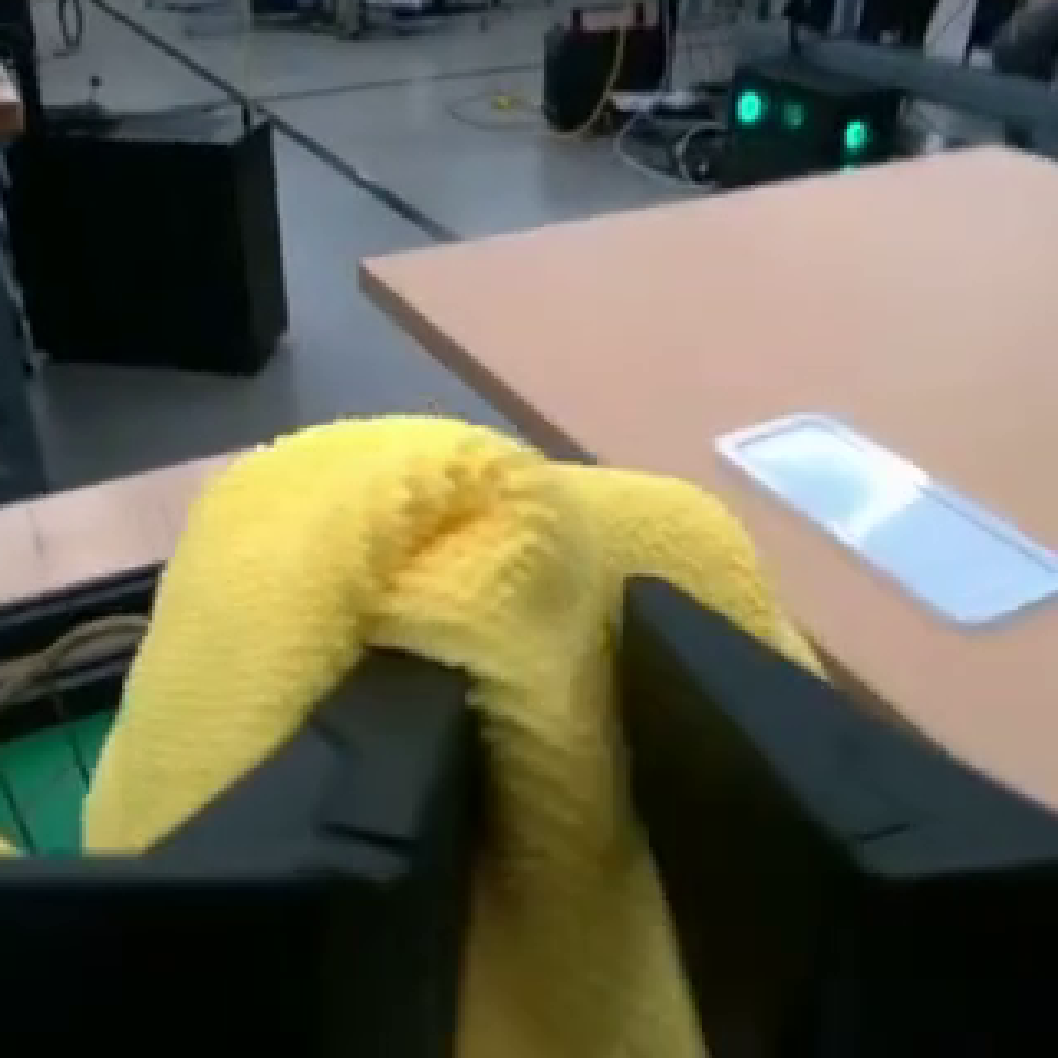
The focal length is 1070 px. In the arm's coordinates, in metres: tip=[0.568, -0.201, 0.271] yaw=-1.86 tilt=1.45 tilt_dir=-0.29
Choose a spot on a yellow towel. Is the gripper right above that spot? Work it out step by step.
Yellow towel: pixel (390, 532)
Where the gripper would land: (539, 647)
Error right in the image ≈ -0.014 m
Error up in the image ≈ -0.009 m, after correcting for the viewing angle (in raw pixels, the point is above the landing spot)
Image right, in the arm's axes = (cos(yaw), sin(yaw)) = (cos(-1.86), sin(-1.86)) = (-0.285, -0.958)
Image up, in the arm's axes = (-sin(yaw), cos(yaw)) = (0.958, -0.285)
Move = error right · image right + error up · image up = -0.014 · (-0.285, -0.958) + (-0.009) · (0.958, -0.285) = (-0.005, 0.016) m
New position = tip + move = (0.568, -0.201) + (-0.005, 0.016) = (0.563, -0.185) m
Distance to move = √((-0.005)² + 0.016²) = 0.017 m
Lined up (within 0.02 m)? 0.017 < 0.02, so yes
